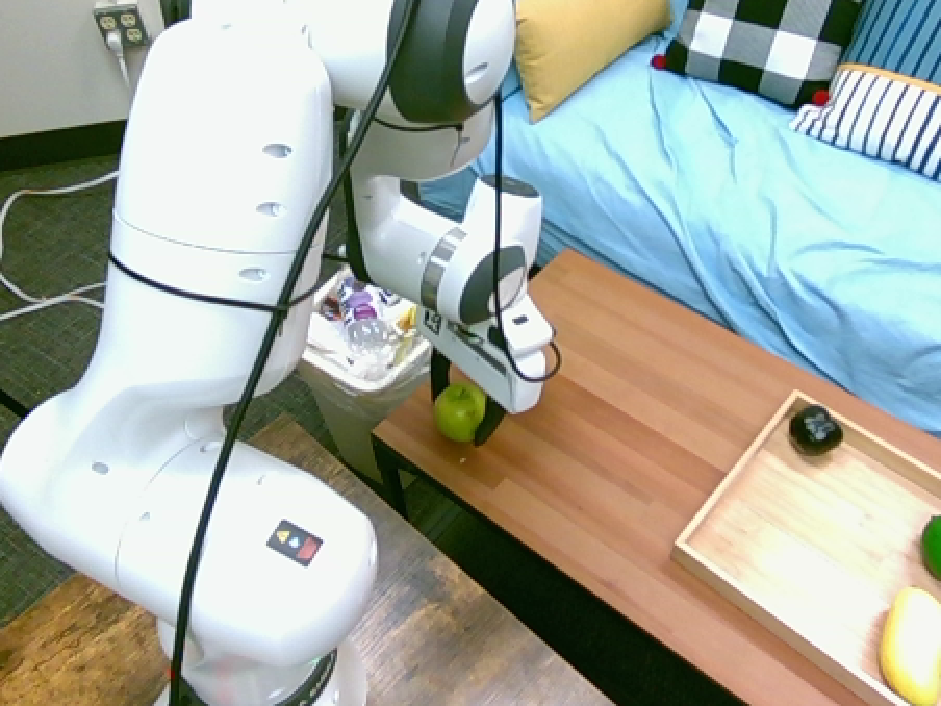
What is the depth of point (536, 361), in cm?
94.7
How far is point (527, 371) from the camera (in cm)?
94.0
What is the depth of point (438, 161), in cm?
65.4
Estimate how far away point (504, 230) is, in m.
0.855
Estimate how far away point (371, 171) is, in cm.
73.8
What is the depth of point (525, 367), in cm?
93.7
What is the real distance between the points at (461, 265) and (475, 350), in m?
0.195
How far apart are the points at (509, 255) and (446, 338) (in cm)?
22.4
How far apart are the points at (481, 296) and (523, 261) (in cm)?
6.7
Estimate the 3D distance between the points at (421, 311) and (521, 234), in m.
0.230
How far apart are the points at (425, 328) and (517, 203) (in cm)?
25.8
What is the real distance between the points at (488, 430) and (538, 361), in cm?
13.6
